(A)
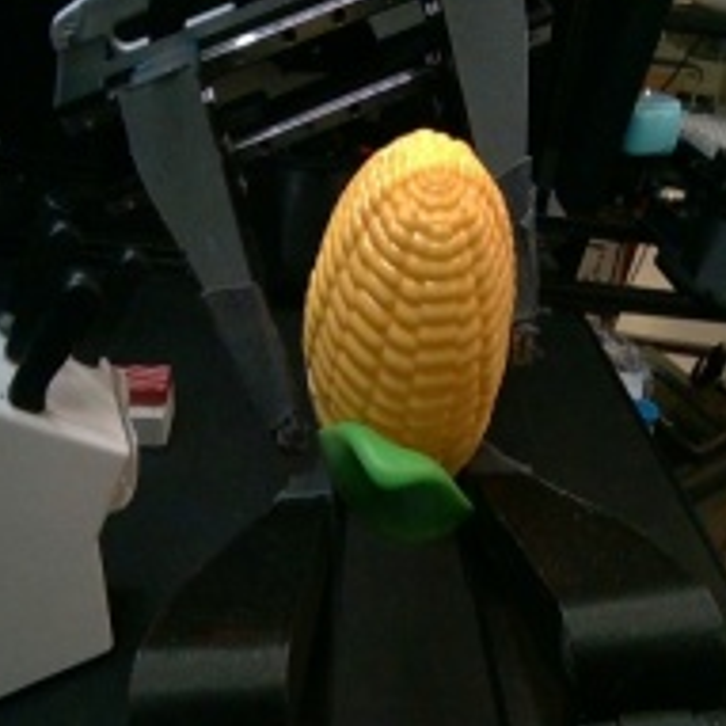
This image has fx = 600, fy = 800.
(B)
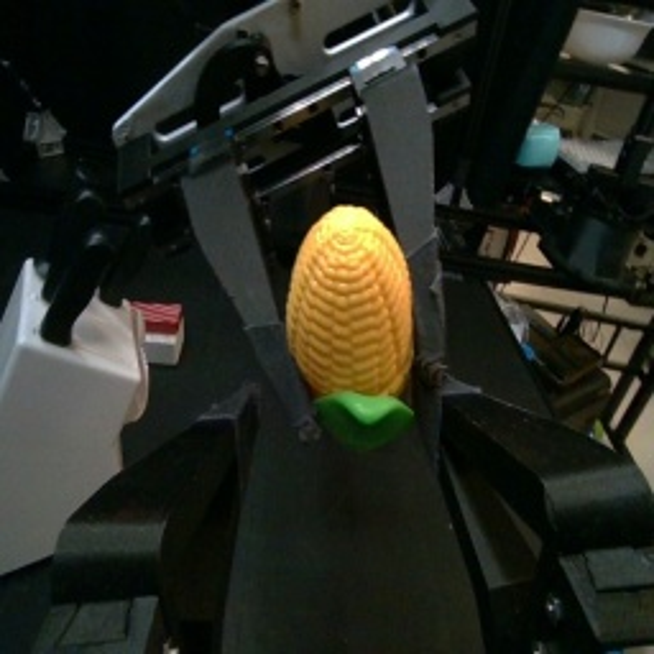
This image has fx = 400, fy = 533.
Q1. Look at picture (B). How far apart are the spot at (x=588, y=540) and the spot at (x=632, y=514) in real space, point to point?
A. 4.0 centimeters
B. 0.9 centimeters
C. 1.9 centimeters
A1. B

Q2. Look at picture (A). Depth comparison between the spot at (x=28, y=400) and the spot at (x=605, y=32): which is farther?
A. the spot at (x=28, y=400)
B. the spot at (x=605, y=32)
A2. B

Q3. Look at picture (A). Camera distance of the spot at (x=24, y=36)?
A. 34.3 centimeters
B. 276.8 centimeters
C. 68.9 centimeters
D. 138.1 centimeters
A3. C

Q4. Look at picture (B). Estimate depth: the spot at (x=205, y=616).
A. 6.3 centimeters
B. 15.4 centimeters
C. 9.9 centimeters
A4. C

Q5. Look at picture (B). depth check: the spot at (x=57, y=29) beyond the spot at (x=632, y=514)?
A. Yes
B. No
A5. A

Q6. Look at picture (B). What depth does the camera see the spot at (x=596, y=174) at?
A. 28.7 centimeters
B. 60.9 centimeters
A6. B

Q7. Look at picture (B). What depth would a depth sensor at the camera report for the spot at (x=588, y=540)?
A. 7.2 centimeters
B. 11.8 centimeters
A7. A

